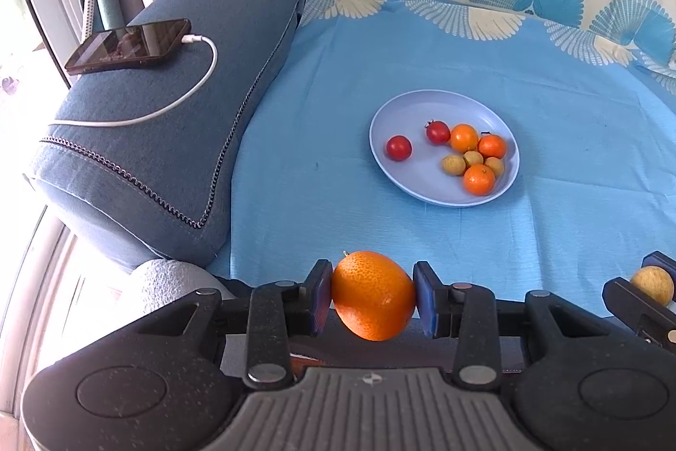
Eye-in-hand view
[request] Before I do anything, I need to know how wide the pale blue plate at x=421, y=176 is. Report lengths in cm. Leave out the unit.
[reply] 19.6
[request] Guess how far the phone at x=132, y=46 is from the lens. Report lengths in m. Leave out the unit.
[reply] 0.301
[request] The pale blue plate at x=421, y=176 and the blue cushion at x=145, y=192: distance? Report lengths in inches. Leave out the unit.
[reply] 12.0
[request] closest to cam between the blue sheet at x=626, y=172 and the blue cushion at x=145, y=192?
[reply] blue cushion
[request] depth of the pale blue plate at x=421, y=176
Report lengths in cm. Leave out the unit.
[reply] 43.1
